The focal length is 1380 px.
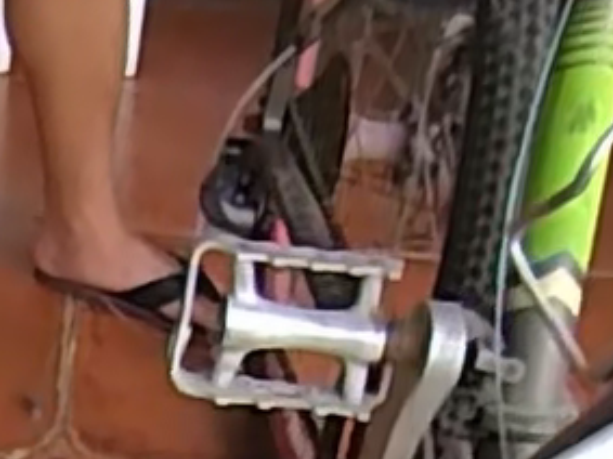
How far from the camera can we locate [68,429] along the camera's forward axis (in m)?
1.201

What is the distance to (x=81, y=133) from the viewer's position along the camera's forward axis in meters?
1.299

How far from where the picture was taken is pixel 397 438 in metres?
0.577

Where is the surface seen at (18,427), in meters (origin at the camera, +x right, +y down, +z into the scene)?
(-0.246, 0.171, 1.166)

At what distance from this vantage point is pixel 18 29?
1.295 metres

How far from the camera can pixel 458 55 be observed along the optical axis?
3.424 feet

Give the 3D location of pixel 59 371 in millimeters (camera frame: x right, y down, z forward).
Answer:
(-222, 129, 1233)

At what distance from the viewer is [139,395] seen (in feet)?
4.225

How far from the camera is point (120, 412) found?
1.272 metres

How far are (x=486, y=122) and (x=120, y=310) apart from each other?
0.666 meters

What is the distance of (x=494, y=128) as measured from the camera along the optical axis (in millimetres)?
766

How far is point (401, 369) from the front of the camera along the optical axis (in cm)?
55.6

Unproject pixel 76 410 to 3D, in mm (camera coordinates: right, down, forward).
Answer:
(-212, 168, 1265)
